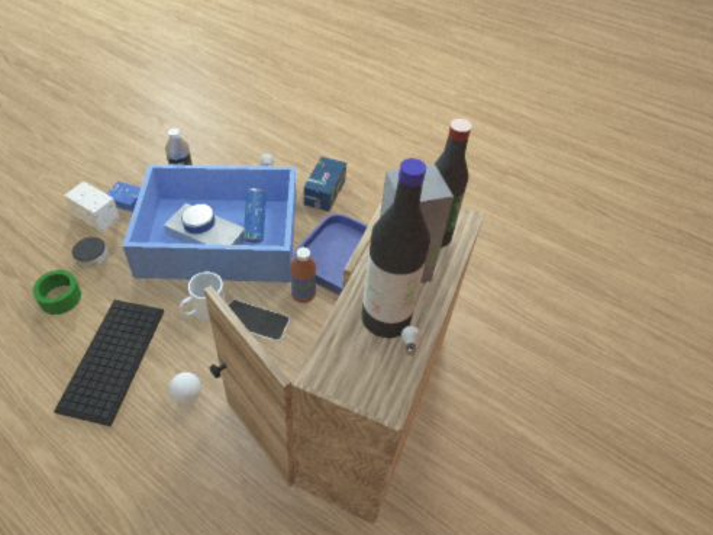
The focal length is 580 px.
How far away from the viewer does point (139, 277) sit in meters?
1.422

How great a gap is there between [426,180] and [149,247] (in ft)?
2.527

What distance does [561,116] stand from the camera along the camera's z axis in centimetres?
195.8

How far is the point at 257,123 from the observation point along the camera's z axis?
1856 millimetres

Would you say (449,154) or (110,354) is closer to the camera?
(449,154)

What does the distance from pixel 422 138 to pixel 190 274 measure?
2.822ft

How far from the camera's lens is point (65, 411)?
1169mm

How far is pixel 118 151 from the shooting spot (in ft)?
5.681

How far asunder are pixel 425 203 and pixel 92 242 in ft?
3.269

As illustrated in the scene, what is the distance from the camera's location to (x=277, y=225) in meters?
1.568

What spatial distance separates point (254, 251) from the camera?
1.357 meters

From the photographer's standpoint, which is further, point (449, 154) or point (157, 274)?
point (157, 274)

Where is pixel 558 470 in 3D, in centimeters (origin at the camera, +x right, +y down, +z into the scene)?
(38.4, 39.0, 120.2)

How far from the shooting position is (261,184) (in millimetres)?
1577

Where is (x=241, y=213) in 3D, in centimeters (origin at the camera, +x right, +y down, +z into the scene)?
(-32.0, -15.0, 158.7)

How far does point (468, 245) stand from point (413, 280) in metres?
0.259

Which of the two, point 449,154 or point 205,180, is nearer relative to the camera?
point 449,154
